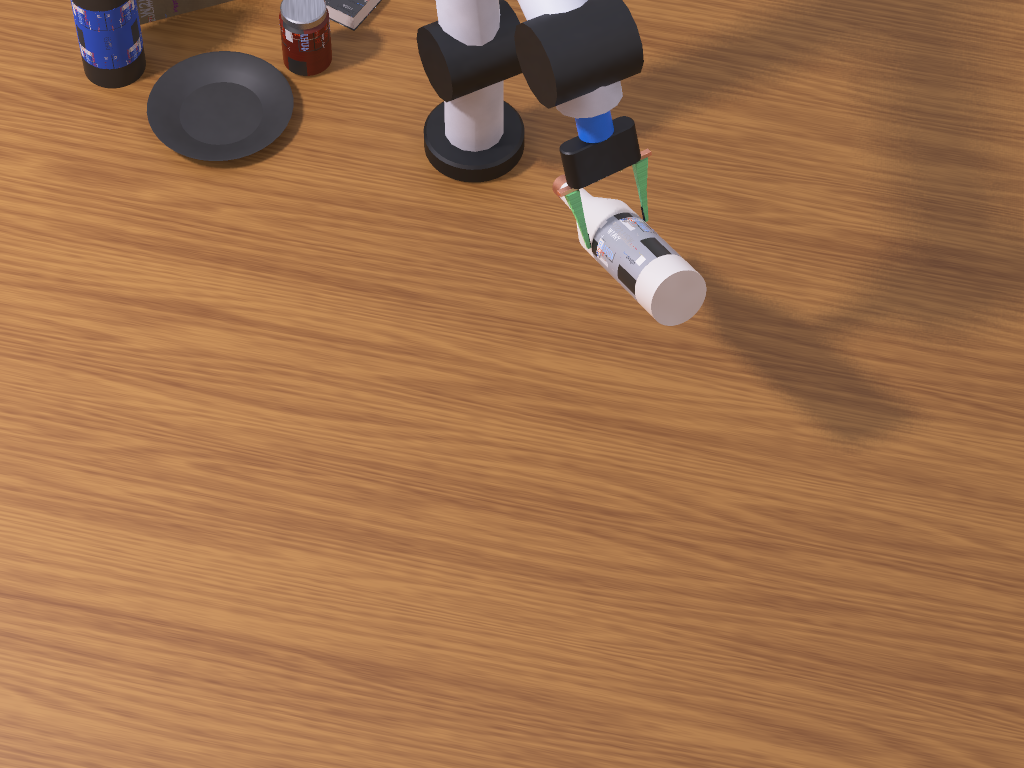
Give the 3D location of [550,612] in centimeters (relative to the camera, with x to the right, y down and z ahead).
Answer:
(4.7, 27.9, 316.9)

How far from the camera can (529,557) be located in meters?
3.215

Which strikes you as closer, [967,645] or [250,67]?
[967,645]

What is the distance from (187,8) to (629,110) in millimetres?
658

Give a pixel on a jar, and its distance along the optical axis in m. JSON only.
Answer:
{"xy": [305, 36], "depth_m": 3.604}

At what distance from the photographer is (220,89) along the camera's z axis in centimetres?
365.6

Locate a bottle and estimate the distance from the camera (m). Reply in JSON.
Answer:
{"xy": [639, 259], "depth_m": 3.121}

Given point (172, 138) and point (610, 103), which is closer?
point (610, 103)

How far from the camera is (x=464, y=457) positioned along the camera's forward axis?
330.1 centimetres

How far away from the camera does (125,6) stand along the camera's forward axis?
3.551m

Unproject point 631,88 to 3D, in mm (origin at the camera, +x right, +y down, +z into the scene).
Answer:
(169, -417, 3666)

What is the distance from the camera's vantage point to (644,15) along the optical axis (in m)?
3.748

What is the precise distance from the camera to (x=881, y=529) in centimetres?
324.1

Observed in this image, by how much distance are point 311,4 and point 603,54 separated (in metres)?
0.736

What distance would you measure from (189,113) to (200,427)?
0.532 metres

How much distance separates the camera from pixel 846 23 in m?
3.741

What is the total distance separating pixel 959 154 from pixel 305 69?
3.019 feet

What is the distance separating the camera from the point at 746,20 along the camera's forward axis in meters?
3.743

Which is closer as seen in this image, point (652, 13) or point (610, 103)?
point (610, 103)
